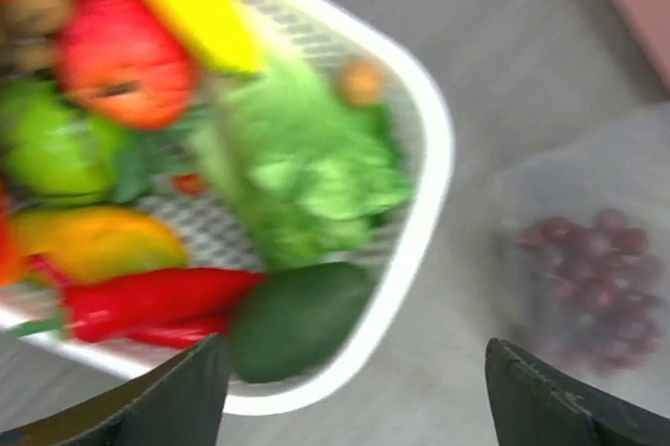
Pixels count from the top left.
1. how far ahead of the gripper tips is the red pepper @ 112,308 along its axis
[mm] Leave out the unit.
68
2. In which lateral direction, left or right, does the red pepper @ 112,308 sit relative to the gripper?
left
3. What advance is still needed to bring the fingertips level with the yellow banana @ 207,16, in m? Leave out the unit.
0.162
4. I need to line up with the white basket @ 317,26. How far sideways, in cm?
left: 2.7
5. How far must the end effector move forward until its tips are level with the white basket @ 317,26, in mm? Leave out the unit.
232
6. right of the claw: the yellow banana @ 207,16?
no
